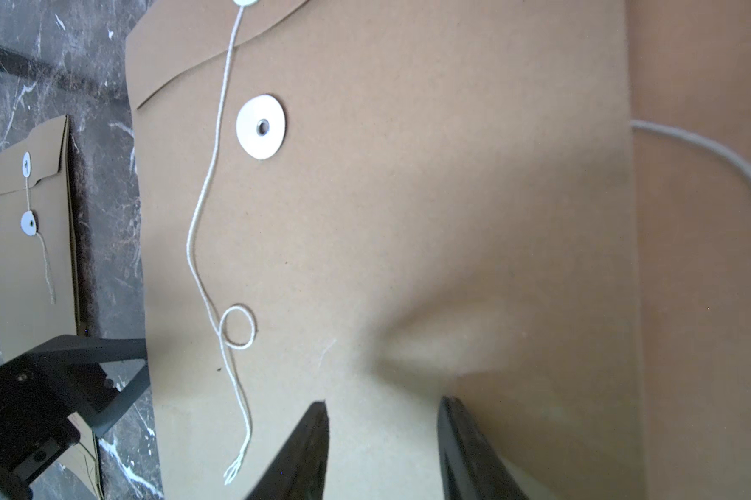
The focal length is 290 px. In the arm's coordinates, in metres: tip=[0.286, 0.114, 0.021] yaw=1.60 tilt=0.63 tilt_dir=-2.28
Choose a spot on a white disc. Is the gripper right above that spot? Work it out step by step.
White disc: pixel (260, 121)
Going straight down, the gripper lands at: (398, 400)
Offset right in the picture ≈ -0.070 m
Offset up in the picture ≈ 0.104 m
Picture right, in the arm's axes = (cos(yaw), sin(yaw)) = (cos(1.60), sin(1.60)) = (-0.029, 1.000)
Picture up, in the arm's axes = (-sin(yaw), cos(yaw)) = (-1.000, -0.029)
Move = offset right * picture right + offset up * picture up = -0.070 * (-0.029, 1.000) + 0.104 * (-1.000, -0.029) = (-0.102, -0.073) m
New position = tip + move = (0.286, 0.114) + (-0.102, -0.073) = (0.184, 0.041) m
Distance to move = sqrt((-0.102)^2 + (-0.073)^2) = 0.125 m
Lined up (within 0.02 m)? 0.125 >= 0.02, so no
